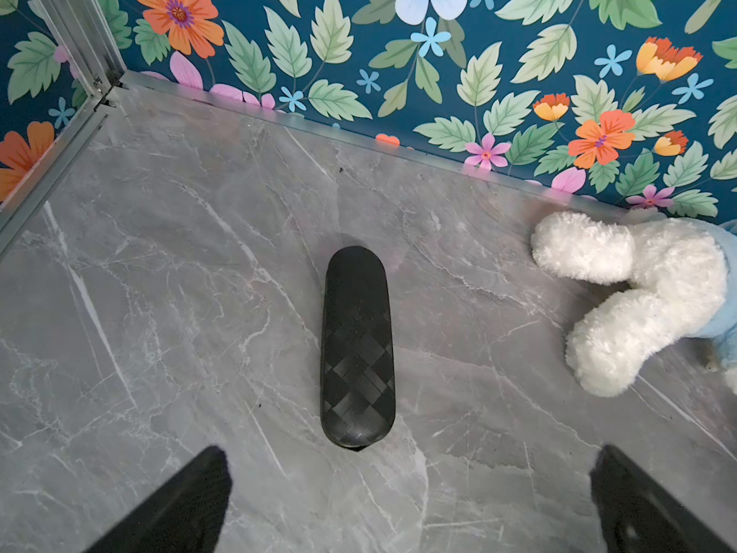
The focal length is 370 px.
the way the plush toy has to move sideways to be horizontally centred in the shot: left.
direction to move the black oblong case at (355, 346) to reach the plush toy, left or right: right
